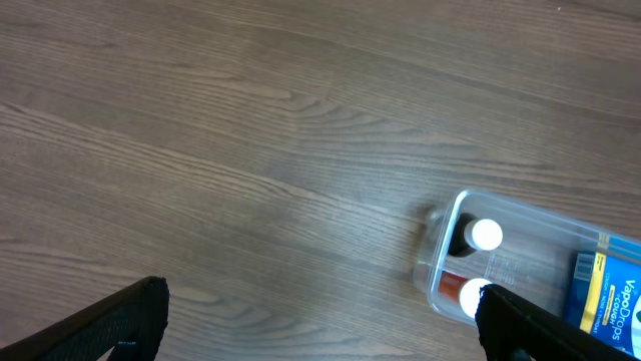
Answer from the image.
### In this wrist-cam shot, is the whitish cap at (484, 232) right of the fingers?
yes

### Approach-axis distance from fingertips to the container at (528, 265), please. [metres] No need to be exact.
0.26m

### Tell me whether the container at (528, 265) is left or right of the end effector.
right

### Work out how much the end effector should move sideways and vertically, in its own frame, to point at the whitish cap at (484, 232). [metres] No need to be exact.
right by 0.16m, then down by 0.11m

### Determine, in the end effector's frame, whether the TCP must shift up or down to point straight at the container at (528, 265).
down

